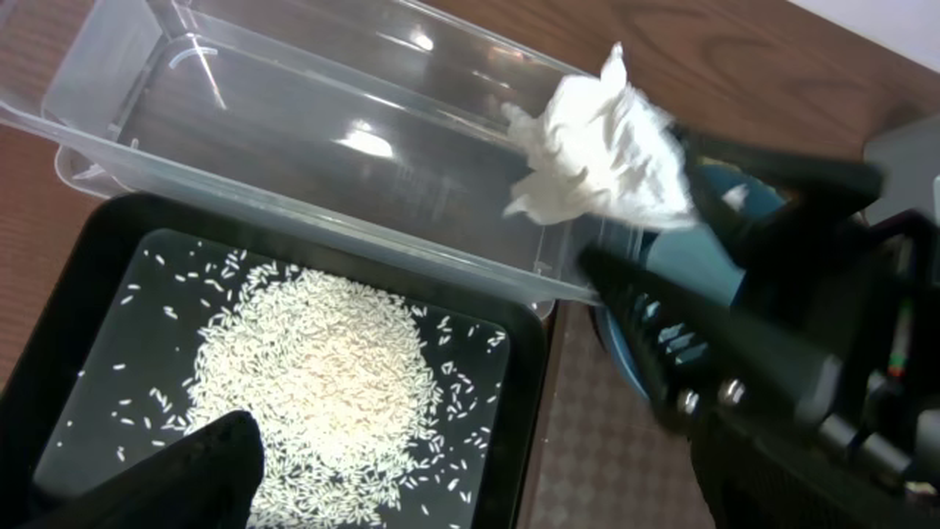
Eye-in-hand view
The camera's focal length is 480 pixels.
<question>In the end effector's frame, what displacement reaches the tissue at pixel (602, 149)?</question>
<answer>5.5 cm to the right, 2.8 cm up and 13.1 cm forward to get there.</answer>
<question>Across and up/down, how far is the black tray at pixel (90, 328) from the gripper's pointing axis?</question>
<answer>To line the gripper up with the black tray at pixel (90, 328) in its own frame, it should move 22.0 cm to the left and 7.9 cm down.</answer>
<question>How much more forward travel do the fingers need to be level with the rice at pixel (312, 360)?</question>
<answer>Something like 17.2 cm.</answer>
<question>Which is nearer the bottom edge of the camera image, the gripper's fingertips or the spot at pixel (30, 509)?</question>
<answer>The spot at pixel (30, 509) is nearer the bottom of the camera image than the gripper's fingertips.</answer>
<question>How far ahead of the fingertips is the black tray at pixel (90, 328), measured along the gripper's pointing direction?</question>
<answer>About 15.6 cm along the axis.</answer>
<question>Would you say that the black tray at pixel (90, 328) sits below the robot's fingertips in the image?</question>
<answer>No.</answer>
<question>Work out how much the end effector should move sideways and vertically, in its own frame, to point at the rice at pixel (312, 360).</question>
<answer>Aligning the claw with the rice at pixel (312, 360) in the gripper frame takes 10.1 cm to the left and 11.3 cm down.</answer>
